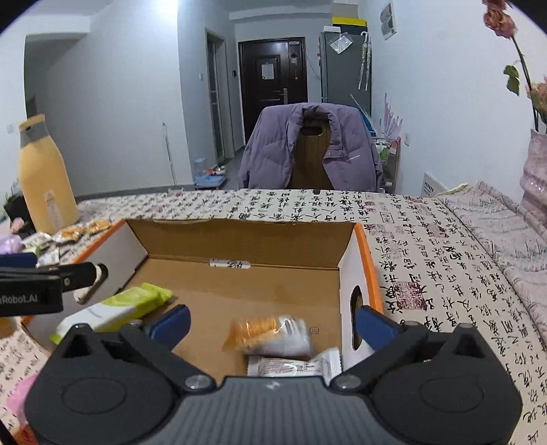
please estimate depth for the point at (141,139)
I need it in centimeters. 241.5cm.
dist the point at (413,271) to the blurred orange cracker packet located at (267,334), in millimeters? 224mm.
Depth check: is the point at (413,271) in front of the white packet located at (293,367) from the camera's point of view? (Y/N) N.
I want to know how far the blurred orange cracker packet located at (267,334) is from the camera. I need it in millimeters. 202mm.
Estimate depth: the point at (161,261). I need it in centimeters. 35.1cm.
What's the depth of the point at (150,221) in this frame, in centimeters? 32.5cm.
